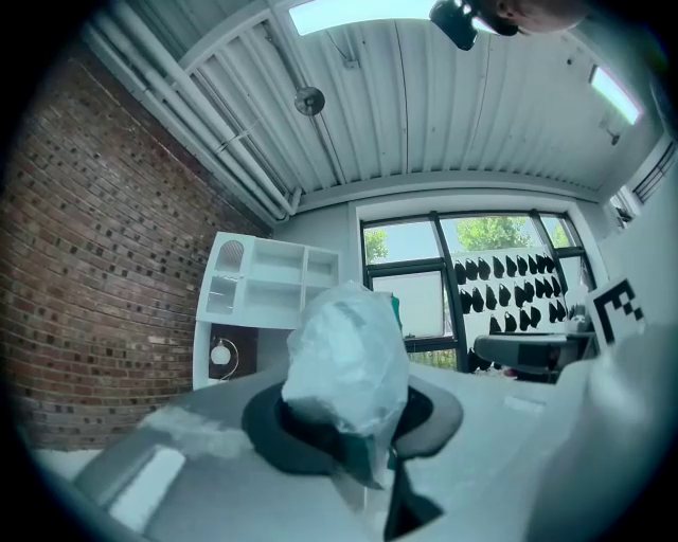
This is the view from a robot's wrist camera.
Question: dist the spot at (381, 133) to the spot at (265, 203), in m? Round it.
Answer: 1.3 m

Question: I want to know how far the spot at (374, 272) is from the camera. In m, please. Round it.
Answer: 1.7 m

Question: From the camera's point of view, which is nearer: the spot at (265, 203) or the spot at (305, 133)?
Answer: the spot at (305, 133)

Question: Estimate depth: the spot at (357, 226). In m, please. Round it.
Answer: 1.6 m

Question: Is the spot at (356, 246) nearer to the point the photo was taken from than the spot at (199, 235)?
Answer: no

